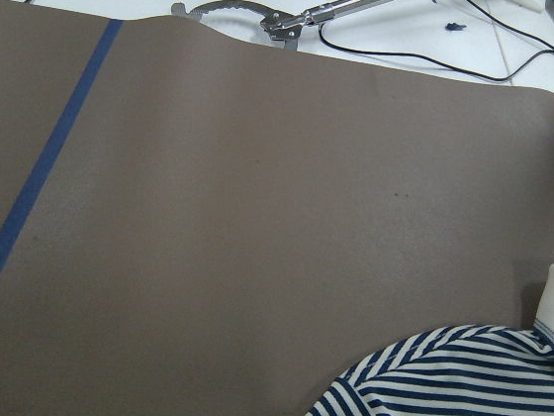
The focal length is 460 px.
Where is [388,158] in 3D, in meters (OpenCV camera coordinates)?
(0.075, -0.033, 0.309)

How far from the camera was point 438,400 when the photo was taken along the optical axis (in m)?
0.217

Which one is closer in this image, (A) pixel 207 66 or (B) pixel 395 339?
(B) pixel 395 339

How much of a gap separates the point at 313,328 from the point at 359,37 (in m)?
0.437

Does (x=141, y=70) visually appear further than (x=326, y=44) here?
No

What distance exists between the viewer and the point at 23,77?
30.6 centimetres

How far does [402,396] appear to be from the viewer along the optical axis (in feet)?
0.705

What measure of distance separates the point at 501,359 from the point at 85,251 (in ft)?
0.726

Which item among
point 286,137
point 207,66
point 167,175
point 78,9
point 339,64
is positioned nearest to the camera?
point 167,175

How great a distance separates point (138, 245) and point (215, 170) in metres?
0.066

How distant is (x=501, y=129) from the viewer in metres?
0.341

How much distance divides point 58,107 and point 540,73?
1.836ft

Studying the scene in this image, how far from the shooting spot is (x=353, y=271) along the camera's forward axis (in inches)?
10.10

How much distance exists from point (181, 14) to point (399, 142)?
32.9cm

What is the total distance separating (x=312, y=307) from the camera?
24.1cm

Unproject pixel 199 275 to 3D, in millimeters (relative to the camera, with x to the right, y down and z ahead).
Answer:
(-41, 36, 243)

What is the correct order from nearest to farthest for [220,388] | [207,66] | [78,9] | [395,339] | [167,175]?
[220,388], [395,339], [167,175], [207,66], [78,9]

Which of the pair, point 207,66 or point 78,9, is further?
point 78,9

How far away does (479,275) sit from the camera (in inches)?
10.48

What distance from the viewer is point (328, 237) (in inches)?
10.53

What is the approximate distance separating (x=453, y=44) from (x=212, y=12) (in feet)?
1.009

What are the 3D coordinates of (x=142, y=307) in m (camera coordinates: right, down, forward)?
(-0.066, 0.049, 0.230)

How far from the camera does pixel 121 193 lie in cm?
26.5
